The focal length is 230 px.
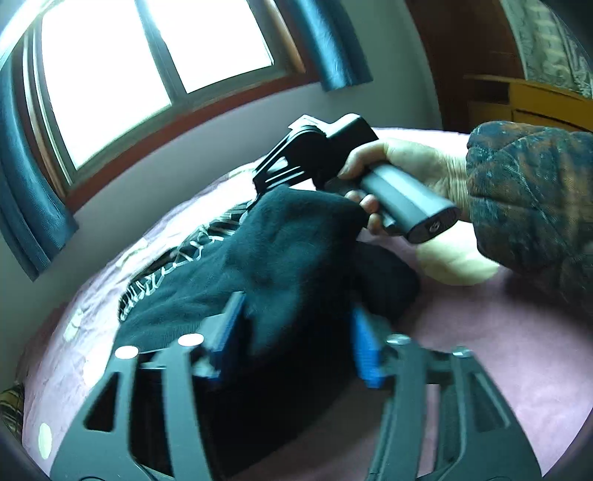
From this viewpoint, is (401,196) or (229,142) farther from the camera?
(229,142)

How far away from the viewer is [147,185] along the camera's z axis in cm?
64.8

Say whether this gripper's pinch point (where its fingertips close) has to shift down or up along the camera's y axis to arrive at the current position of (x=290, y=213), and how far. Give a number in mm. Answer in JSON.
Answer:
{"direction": "up", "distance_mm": 47}

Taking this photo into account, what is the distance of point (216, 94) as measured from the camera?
2.383ft

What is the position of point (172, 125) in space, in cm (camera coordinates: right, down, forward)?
(-42.8, -39.3, 64.2)

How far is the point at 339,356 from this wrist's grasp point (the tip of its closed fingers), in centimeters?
6.1

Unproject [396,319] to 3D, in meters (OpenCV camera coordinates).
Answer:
(0.077, 0.062, 0.158)

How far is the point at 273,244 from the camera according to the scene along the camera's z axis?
0.116 meters

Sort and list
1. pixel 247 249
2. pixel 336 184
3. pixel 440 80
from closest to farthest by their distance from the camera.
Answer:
pixel 247 249, pixel 336 184, pixel 440 80

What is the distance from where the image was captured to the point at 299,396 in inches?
5.36

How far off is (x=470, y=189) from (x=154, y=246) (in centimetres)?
55.5

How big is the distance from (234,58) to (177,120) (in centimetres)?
39.0

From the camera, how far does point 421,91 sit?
4.563 feet

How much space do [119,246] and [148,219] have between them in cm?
15.0

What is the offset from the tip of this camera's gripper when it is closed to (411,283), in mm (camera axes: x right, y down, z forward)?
(87, -1, 23)

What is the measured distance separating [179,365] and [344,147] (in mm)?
188

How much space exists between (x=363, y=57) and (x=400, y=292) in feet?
3.713

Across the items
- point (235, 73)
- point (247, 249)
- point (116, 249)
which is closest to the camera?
point (247, 249)

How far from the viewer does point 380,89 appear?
113.2 centimetres

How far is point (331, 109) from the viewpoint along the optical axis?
3.196 ft

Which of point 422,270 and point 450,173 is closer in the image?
point 450,173

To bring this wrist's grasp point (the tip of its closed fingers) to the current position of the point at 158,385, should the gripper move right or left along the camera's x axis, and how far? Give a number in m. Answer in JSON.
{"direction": "left", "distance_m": 0.049}

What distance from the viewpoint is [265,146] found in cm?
85.3

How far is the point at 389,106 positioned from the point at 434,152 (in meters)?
1.414

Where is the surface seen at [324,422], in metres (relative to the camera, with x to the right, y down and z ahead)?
(0.019, 0.123, 0.116)

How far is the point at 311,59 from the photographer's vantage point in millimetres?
844

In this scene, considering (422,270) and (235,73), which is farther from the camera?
(235,73)
